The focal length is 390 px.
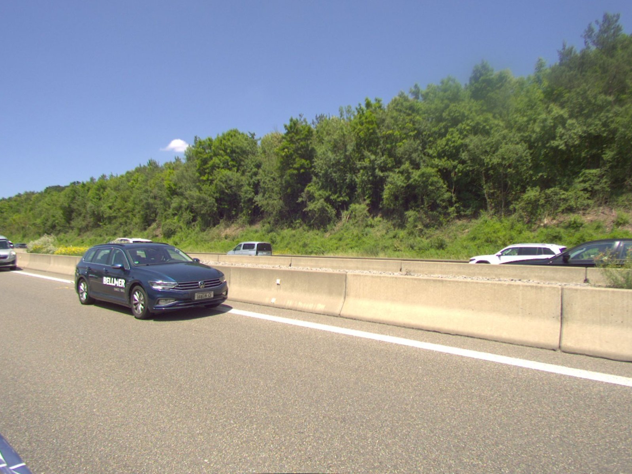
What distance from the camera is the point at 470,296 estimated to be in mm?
6119

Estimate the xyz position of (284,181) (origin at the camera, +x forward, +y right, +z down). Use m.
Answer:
(49.69, -4.00, -6.80)

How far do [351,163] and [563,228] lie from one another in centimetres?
2276

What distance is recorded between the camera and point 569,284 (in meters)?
6.47

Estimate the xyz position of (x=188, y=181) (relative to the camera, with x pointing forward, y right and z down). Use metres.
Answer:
(63.33, -20.78, -8.75)

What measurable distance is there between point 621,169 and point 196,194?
165 feet

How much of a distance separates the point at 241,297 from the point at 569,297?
6.38 metres

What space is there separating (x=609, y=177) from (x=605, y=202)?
6.00 ft

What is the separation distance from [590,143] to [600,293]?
3285cm

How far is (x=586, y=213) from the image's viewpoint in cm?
3071

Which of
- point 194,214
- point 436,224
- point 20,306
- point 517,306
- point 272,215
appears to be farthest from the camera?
point 194,214

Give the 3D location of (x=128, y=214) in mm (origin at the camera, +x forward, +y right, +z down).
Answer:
(76969, -37434, -4447)

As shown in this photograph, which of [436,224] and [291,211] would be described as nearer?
[436,224]

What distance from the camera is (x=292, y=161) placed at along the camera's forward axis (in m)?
49.9

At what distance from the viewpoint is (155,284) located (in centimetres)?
766

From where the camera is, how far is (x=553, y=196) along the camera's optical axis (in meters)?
30.2

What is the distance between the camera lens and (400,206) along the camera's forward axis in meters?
41.4

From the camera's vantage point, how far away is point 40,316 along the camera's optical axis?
7791mm

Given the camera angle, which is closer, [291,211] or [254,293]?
[254,293]

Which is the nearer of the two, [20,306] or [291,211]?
[20,306]

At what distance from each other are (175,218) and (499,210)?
47.8 metres

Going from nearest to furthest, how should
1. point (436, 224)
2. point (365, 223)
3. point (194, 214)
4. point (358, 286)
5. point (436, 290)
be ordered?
point (436, 290)
point (358, 286)
point (436, 224)
point (365, 223)
point (194, 214)

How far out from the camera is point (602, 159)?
32.1m
